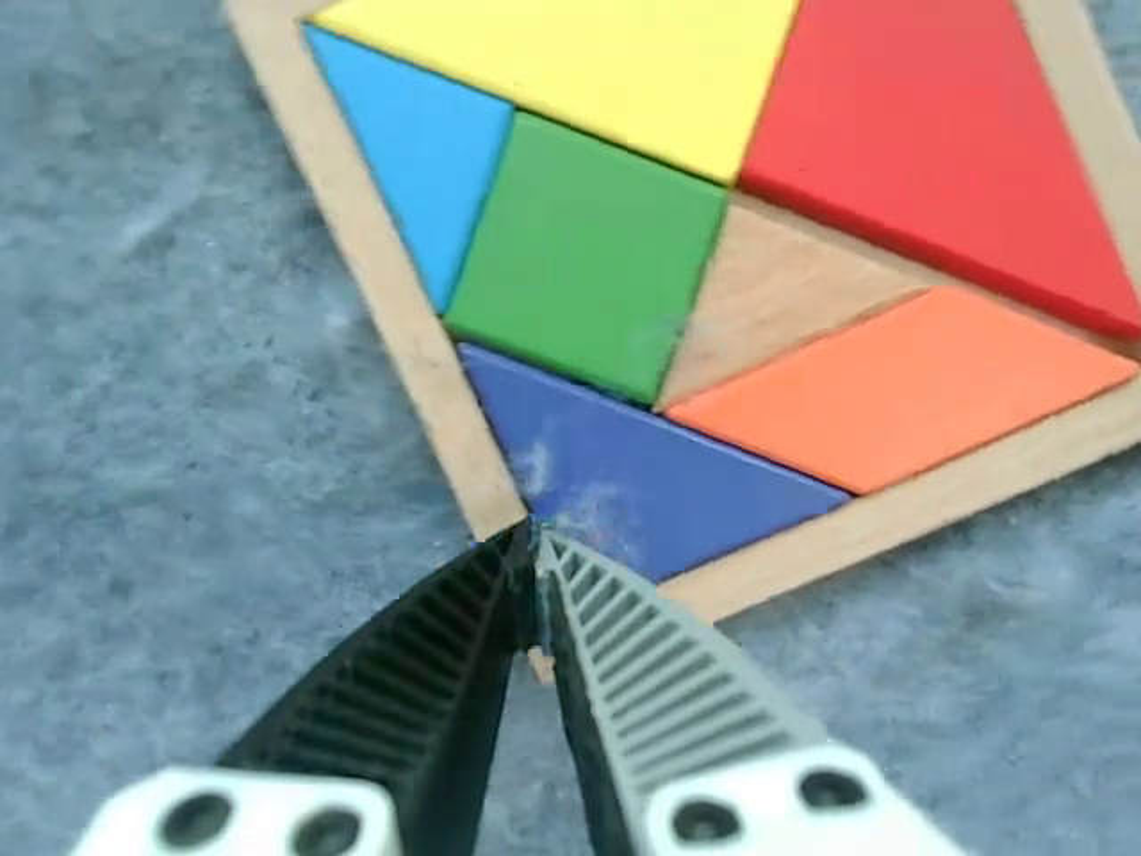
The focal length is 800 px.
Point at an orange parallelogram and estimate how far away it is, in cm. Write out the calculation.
Position in the image: (908, 386)
Endpoints: (868, 316), (934, 467)
Size in the image = sqrt((934 - 868)**2 + (467 - 316)**2) = 165 px
Real size ~ 2.6 cm
Distance from the camera = focal length * real size / size in the image = 800 * 2.6 / 165 = 12.6 cm
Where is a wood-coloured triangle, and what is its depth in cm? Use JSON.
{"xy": [776, 288], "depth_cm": 12.8}
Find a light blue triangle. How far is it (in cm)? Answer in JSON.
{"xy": [418, 152], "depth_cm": 12.6}
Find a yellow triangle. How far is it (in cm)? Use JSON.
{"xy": [591, 63], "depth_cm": 12.5}
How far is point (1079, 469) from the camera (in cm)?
13.8
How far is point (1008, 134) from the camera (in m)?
0.13
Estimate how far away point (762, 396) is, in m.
0.13
